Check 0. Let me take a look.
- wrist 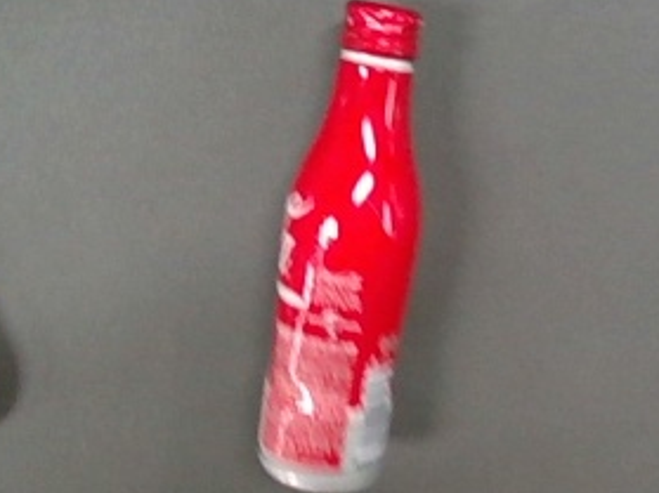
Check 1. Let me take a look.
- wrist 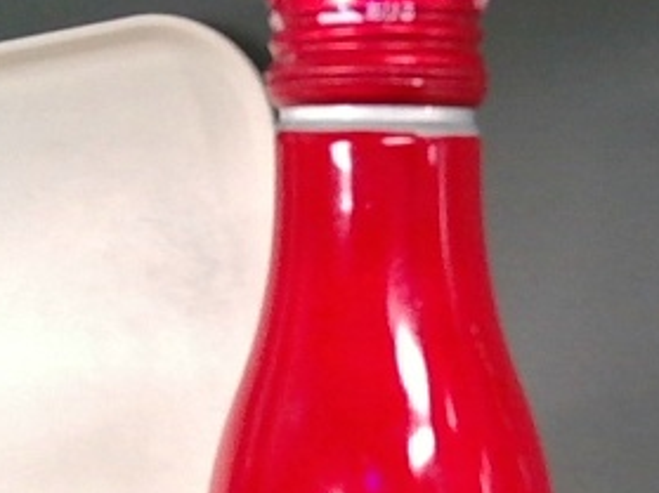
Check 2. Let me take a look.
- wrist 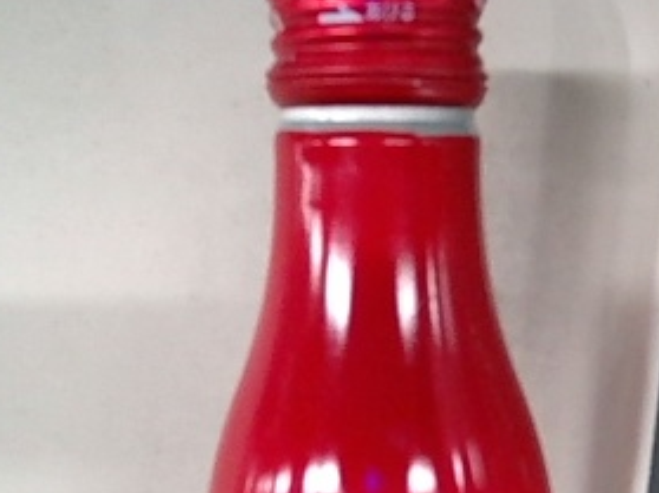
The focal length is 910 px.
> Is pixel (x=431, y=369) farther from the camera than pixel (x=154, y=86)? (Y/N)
N
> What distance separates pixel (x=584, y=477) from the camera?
0.166 m
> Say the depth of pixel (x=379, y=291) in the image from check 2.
0.112 m
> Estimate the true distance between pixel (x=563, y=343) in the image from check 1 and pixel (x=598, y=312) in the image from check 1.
0.016 m
